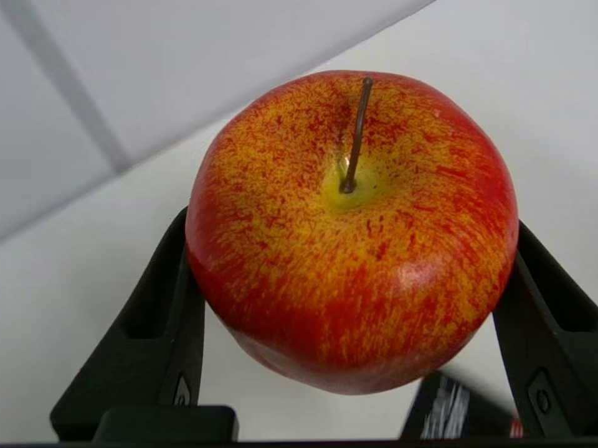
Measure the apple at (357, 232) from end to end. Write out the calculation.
Actual size ≈ 6.8 cm
Opposite edges: (256, 100), (452, 356)
Size in pixels = √((452 − 256)² + (356 − 100)²) = 322 px
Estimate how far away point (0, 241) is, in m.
0.28
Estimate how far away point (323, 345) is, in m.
0.07
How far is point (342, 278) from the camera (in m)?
0.07
